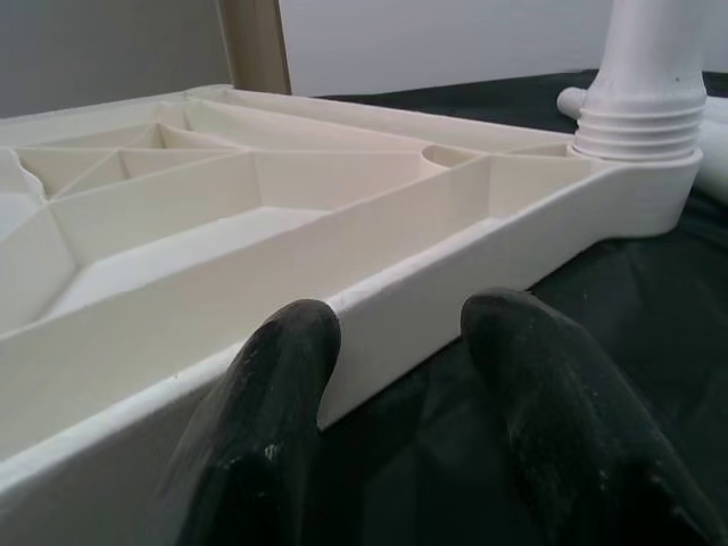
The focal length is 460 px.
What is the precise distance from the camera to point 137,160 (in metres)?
0.273

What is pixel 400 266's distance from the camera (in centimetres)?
11.9

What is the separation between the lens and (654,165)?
183mm

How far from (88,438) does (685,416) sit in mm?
132

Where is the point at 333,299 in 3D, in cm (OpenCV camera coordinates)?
(-0.7, 0.7, 10.7)

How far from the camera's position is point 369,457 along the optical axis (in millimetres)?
112

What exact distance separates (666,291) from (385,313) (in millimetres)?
114

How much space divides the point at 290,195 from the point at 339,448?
0.168 m

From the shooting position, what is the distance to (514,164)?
0.673 ft

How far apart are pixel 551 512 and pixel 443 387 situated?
0.216ft

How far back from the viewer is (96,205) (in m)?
0.209

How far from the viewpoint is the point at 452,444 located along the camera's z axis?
0.113 meters

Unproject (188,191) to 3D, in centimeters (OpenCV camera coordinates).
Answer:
(-9.0, -4.0, 23.5)

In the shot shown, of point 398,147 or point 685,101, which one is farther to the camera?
point 398,147

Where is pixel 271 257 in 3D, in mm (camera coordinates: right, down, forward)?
(-28, -4, 142)

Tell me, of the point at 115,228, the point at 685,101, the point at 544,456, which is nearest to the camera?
the point at 544,456

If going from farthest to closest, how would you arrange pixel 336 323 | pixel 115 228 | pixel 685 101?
pixel 115 228 → pixel 685 101 → pixel 336 323

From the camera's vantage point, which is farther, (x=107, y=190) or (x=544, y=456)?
(x=107, y=190)

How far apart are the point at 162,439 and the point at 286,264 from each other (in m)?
0.074

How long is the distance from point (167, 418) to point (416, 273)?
0.220 feet

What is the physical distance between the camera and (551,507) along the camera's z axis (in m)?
0.064

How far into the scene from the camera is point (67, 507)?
0.077 metres
